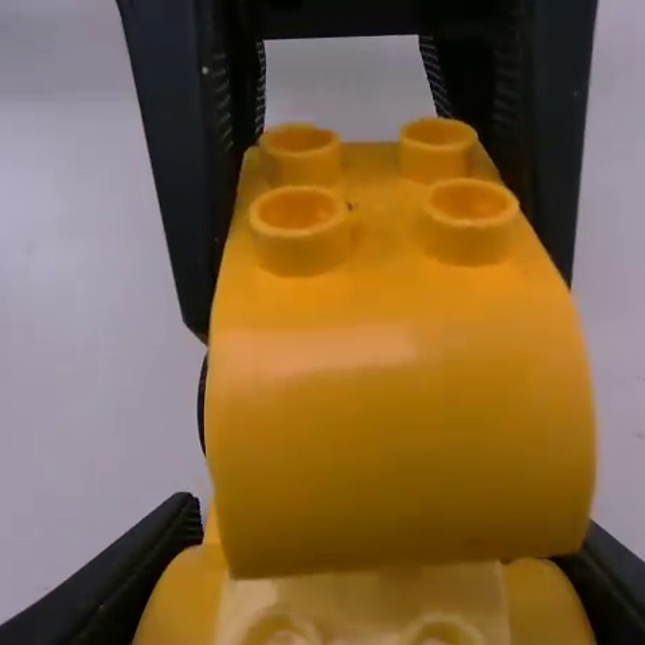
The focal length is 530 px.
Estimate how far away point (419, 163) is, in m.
0.064
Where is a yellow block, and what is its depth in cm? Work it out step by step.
Pixel: (399, 409)
Edges: (211, 356), (578, 330)
Span in the image = √((578 - 211)² + (356 - 330)²) = 368 px
Real span ≈ 3.3 cm
Distance from the camera = focal length × real span / span in the image = 530 × 3.3 / 368 = 4.8 cm
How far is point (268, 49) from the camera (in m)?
0.234
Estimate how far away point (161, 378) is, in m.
0.126
